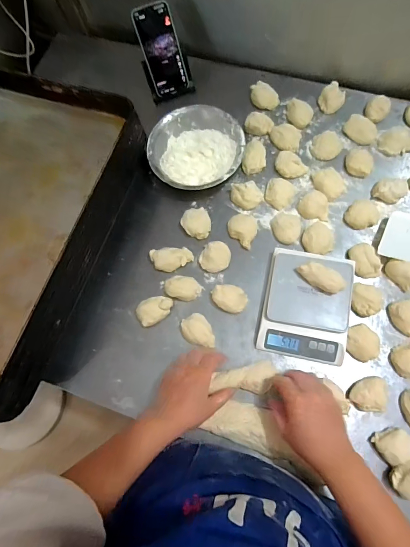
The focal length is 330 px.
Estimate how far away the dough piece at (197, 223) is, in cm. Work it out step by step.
Edge pixels: (200, 207), (199, 240)
Physical span ≈ 6.4 cm
Span in the image = √((200 - 199)² + (240 - 207)²) = 33 px
Depth = focal length · physical span / span in the image = 330 · 6.4 / 33 = 64.0 cm
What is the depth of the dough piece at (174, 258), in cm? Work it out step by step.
Edge pixels: (149, 259), (194, 259)
Physical span ≈ 8.5 cm
Span in the image = 194 - 149 = 45 px
Depth = focal length · physical span / span in the image = 330 · 8.5 / 45 = 62.3 cm
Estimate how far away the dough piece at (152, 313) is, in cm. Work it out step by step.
Edge pixels: (137, 319), (171, 299)
Physical span ≈ 7.3 cm
Span in the image = √((171 - 137)² + (319 - 299)²) = 39 px
Depth = focal length · physical span / span in the image = 330 · 7.3 / 39 = 61.8 cm
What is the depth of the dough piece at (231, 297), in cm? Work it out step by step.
Edge pixels: (211, 299), (248, 299)
Physical span ≈ 6.6 cm
Span in the image = 248 - 211 = 37 px
Depth = focal length · physical span / span in the image = 330 · 6.6 / 37 = 58.9 cm
